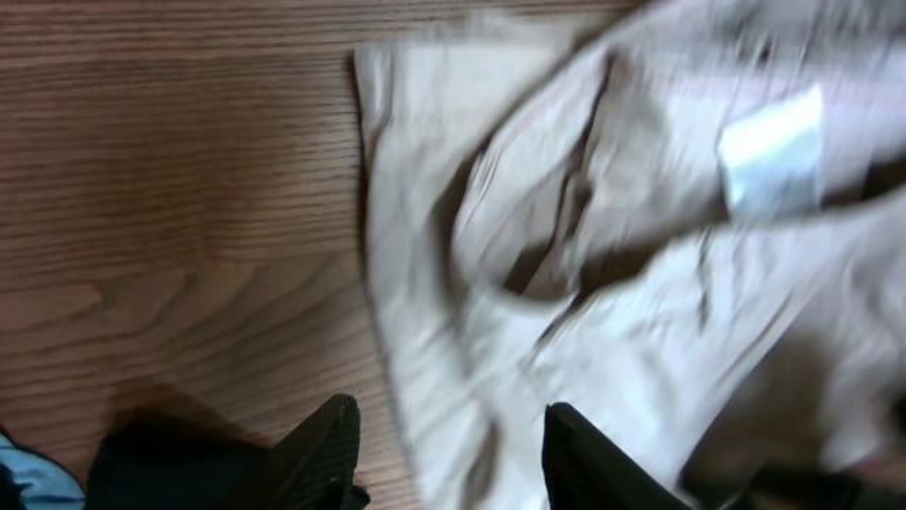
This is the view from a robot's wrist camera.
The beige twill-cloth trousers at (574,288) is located 17.2 centimeters from the end effector's fingertips.
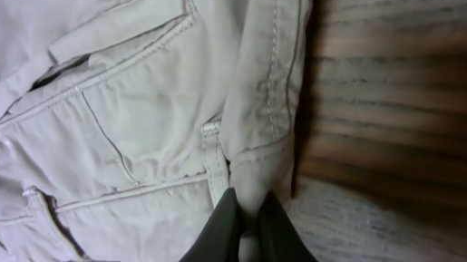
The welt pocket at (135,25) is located 8.7 centimeters from the end effector's fingertips.
